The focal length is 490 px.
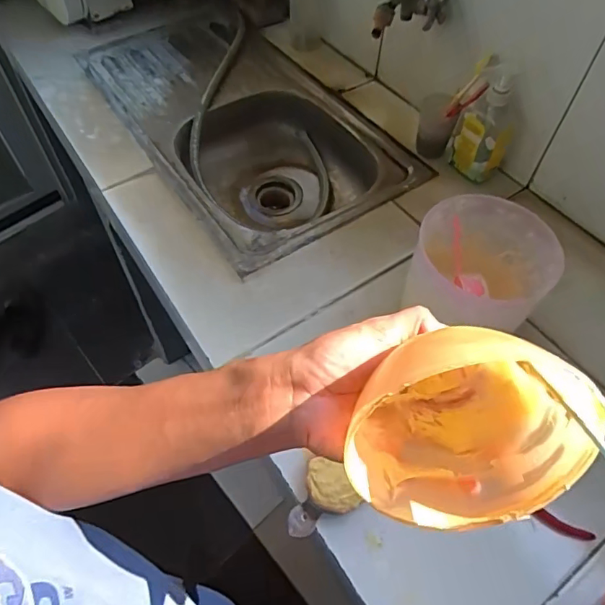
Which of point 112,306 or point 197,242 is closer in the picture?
point 197,242

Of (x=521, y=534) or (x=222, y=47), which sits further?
(x=222, y=47)

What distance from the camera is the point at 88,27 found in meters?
1.137

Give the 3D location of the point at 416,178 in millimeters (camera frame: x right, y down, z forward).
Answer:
(198, -217, 844)

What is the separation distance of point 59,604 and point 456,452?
0.249 meters

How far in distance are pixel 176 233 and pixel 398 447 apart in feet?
1.840

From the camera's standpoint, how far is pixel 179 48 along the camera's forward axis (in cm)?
109.7

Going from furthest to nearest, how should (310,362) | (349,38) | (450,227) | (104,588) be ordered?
(349,38)
(450,227)
(104,588)
(310,362)

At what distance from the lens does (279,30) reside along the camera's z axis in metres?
1.145

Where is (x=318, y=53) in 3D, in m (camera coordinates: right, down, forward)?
(0.034, -0.561, 1.060)

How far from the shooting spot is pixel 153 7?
45.16 inches

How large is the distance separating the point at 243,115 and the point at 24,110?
923 mm

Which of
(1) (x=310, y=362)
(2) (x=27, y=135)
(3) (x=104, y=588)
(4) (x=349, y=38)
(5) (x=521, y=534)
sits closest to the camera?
(1) (x=310, y=362)

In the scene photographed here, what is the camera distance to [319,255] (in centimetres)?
75.7

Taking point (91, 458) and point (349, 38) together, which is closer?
point (91, 458)

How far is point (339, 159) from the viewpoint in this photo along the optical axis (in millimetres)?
1059

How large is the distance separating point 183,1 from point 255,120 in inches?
15.88

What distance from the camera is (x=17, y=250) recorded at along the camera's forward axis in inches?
69.90

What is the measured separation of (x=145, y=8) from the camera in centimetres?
114.5

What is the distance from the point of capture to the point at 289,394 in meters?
0.299

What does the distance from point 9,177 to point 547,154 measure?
175.8 cm

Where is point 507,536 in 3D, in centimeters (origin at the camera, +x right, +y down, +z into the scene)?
(22.1, 25.0, 56.0)

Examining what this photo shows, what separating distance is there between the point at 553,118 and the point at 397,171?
0.256 meters
